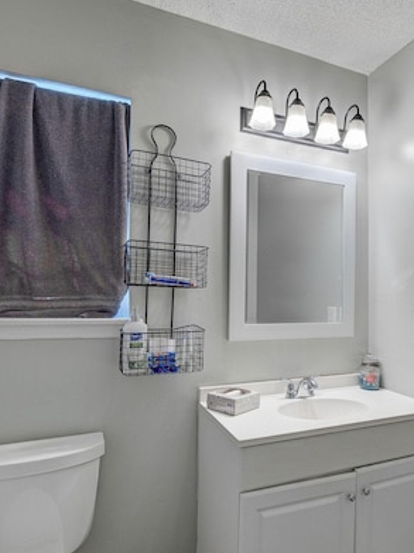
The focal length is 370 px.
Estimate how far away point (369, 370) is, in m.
1.820
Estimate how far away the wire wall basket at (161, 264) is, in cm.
150.7
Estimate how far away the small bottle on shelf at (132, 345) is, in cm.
135.0
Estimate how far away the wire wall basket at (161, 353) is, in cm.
140.6
